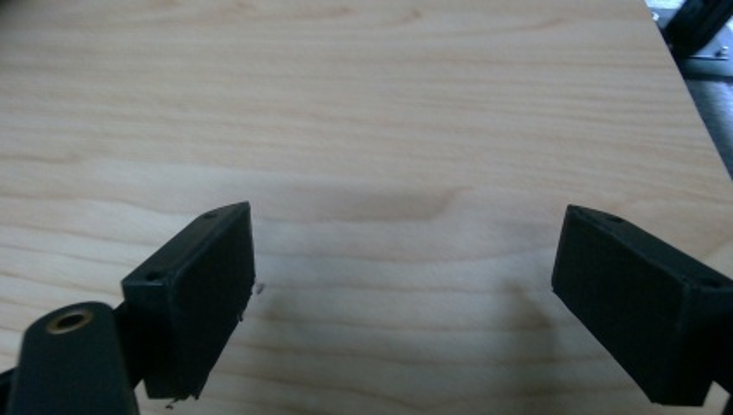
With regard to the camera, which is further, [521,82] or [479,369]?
[521,82]

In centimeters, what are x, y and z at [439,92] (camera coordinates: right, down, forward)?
(2.9, -4.5, 14.6)

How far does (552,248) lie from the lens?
0.11 metres

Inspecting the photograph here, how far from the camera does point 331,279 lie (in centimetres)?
10.9

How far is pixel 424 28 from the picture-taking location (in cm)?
16.6

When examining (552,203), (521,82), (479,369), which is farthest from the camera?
(521,82)

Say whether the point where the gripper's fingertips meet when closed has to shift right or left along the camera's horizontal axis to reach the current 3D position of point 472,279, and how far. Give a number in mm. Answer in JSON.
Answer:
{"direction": "right", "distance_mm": 22}

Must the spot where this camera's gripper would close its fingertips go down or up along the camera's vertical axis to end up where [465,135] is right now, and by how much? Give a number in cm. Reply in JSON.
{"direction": "up", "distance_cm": 3.2}

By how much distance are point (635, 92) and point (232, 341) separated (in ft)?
0.55

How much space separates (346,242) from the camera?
0.377 feet

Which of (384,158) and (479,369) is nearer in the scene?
(479,369)

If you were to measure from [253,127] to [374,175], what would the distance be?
49 millimetres

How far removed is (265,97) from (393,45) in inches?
2.32

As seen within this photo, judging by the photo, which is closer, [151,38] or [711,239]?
[711,239]

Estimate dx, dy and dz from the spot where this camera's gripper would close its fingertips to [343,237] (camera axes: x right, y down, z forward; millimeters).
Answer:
(-16, 3, 3)

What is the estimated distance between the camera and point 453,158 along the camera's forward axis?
0.428ft

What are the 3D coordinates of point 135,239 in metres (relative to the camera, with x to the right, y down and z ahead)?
(-0.072, 0.010, 0.116)

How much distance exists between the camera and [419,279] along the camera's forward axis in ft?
0.36

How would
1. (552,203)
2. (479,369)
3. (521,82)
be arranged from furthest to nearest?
(521,82) → (552,203) → (479,369)

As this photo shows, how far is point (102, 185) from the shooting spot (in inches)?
4.97

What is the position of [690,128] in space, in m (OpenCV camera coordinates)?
(0.118, -0.028, 0.136)

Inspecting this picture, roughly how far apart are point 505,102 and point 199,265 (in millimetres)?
123

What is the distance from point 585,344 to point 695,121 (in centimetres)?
10.0

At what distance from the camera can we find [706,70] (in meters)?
0.77

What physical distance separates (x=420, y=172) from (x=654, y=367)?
0.08 metres

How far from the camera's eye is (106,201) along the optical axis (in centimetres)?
12.3

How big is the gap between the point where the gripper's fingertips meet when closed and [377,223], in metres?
0.008
